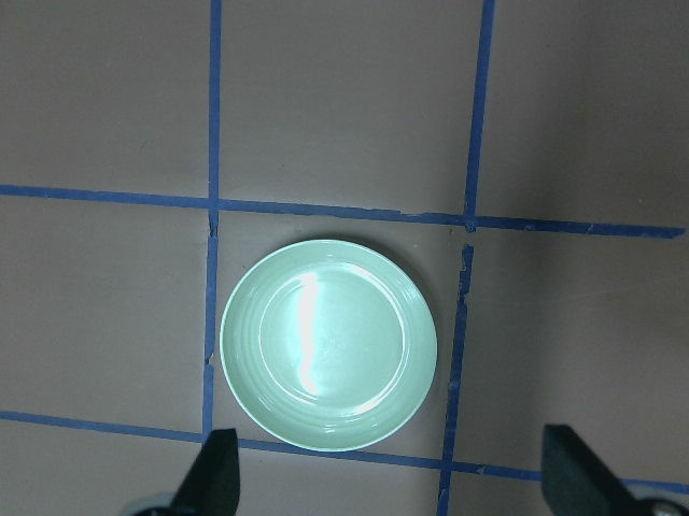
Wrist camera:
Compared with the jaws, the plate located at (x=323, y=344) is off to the left.
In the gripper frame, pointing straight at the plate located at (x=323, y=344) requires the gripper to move down.
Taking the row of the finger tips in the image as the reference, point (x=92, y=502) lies below it.
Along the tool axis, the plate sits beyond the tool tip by 31.7 centimetres.
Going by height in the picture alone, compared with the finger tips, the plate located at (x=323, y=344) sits higher.
